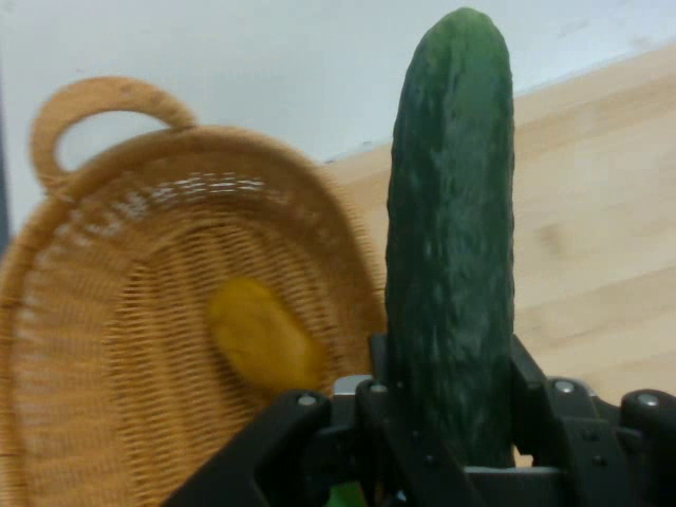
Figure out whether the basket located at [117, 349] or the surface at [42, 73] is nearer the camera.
The basket located at [117, 349].

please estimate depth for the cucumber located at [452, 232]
6 inches.

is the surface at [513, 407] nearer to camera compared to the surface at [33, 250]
Yes.

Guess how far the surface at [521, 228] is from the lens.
17 inches.

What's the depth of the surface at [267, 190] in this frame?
18 inches.

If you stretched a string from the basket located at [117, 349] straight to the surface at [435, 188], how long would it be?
14 inches.

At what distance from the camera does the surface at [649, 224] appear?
16 inches.

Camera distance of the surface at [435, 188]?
6 inches.

